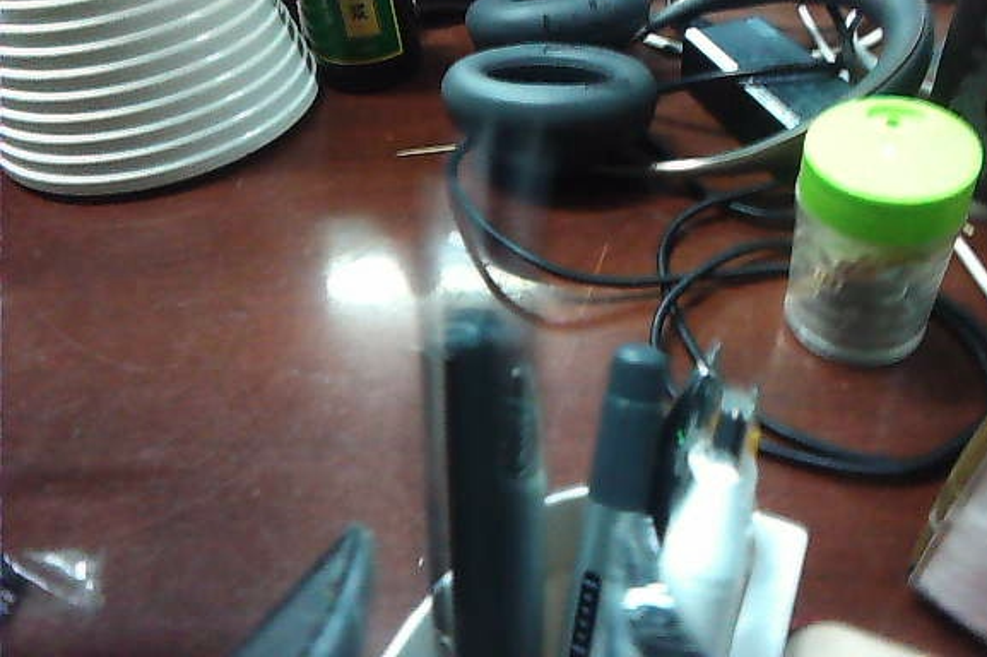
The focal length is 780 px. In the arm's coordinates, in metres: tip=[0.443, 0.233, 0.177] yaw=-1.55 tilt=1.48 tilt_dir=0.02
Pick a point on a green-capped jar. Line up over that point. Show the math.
Green-capped jar: pixel (892, 165)
Going straight down, the gripper lands at: (492, 583)
Error right in the image ≈ 0.102 m
Error up in the image ≈ 0.145 m
Image right, in the arm's axes = (cos(yaw), sin(yaw)) = (cos(-1.55), sin(-1.55)) = (0.021, -1.000)
Image up, in the arm's axes = (-sin(yaw), cos(yaw)) = (1.000, 0.021)
Move = error right · image right + error up · image up = 0.102 · (0.021, -1.000) + 0.145 · (1.000, 0.021) = (0.147, -0.099) m
New position = tip + move = (0.443, 0.233) + (0.147, -0.099) = (0.590, 0.134) m
Distance to move = √(0.147² + (-0.099)²) = 0.177 m
Lined up before the move (within 0.02 m)? 0.177 ≥ 0.02, so no
